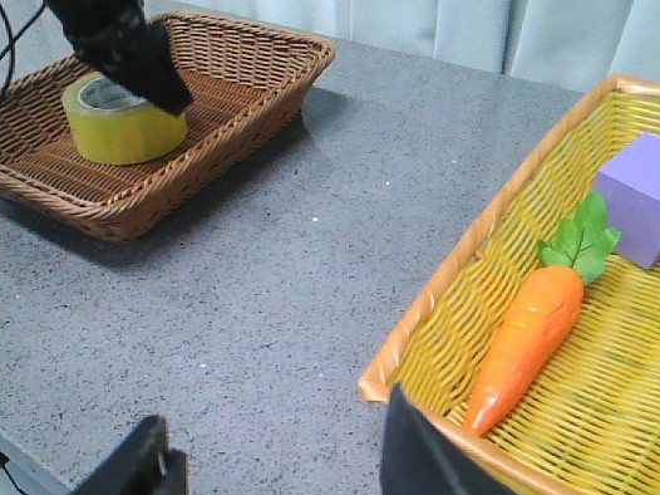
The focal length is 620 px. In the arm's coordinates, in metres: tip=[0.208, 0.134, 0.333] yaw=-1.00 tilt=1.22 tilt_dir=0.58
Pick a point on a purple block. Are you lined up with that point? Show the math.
Purple block: at (635, 182)
Where the gripper would land if it went straight down: below the image
Gap right in the image ≈ 0.235 m
Gap up in the image ≈ 0.292 m
Image right, in the arm's axes = (cos(yaw), sin(yaw)) = (cos(-1.00), sin(-1.00)) = (0.540, -0.841)
Image up, in the arm's axes = (-sin(yaw), cos(yaw)) = (0.841, 0.540)
Move = gap right × image right + gap up × image up = 0.235 × (0.540, -0.841) + 0.292 × (0.841, 0.540) = (0.372, -0.040) m
New position = tip + move = (0.208, 0.134) + (0.372, -0.040) = (0.580, 0.094) m
Distance to move = √(0.372² + (-0.040)²) = 0.374 m
Lined up (within 0.02 m)? 0.374 ≥ 0.02, so no
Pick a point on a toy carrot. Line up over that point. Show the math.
Toy carrot: at (542, 313)
Where the gripper would land if it went straight down: below the image
Gap right in the image ≈ 0.153 m
Gap up in the image ≈ 0.209 m
Image right, in the arm's axes = (cos(yaw), sin(yaw)) = (cos(-1.00), sin(-1.00)) = (0.540, -0.841)
Image up, in the arm's axes = (-sin(yaw), cos(yaw)) = (0.841, 0.540)
Move = gap right × image right + gap up × image up = 0.153 × (0.540, -0.841) + 0.209 × (0.841, 0.540) = (0.258, -0.016) m
New position = tip + move = (0.208, 0.134) + (0.258, -0.016) = (0.466, 0.118) m
Distance to move = √(0.258² + (-0.016)²) = 0.258 m
Lined up before moving (within 0.02 m)? 0.258 ≥ 0.02, so no
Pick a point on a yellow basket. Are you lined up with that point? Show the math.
Yellow basket: at (585, 446)
Where the gripper would land if it went straight down: below the image
Gap right in the image ≈ 0.162 m
Gap up in the image ≈ 0.139 m
Image right, in the arm's axes = (cos(yaw), sin(yaw)) = (cos(-1.00), sin(-1.00)) = (0.540, -0.841)
Image up, in the arm's axes = (-sin(yaw), cos(yaw)) = (0.841, 0.540)
Move = gap right × image right + gap up × image up = 0.162 × (0.540, -0.841) + 0.139 × (0.841, 0.540) = (0.204, -0.061) m
New position = tip + move = (0.208, 0.134) + (0.204, -0.061) = (0.412, 0.073) m
Distance to move = √(0.204² + (-0.061)²) = 0.213 m
Lined up (within 0.02 m)? 0.213 ≥ 0.02, so no
